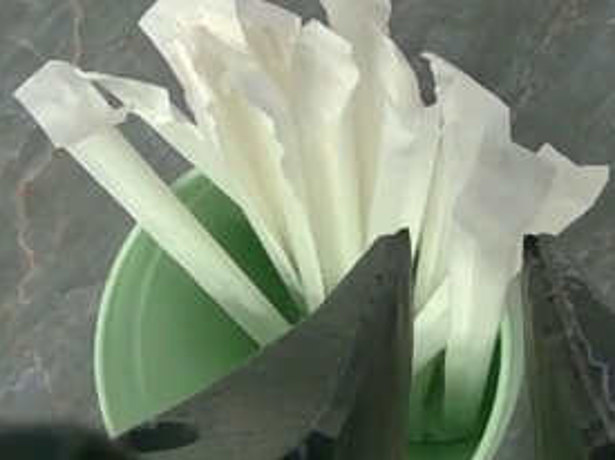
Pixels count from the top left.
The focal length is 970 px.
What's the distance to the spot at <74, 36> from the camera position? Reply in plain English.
The spot at <74, 36> lies at roughly 0.44 m from the camera.
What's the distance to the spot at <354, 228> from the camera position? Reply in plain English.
The spot at <354, 228> lies at roughly 0.19 m from the camera.
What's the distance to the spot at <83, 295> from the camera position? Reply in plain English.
The spot at <83, 295> lies at roughly 0.43 m from the camera.
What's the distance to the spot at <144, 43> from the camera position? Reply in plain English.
The spot at <144, 43> lies at roughly 0.43 m from the camera.
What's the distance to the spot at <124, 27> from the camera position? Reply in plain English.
The spot at <124, 27> lies at roughly 0.43 m from the camera.
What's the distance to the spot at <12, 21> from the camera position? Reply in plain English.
The spot at <12, 21> lies at roughly 0.45 m from the camera.
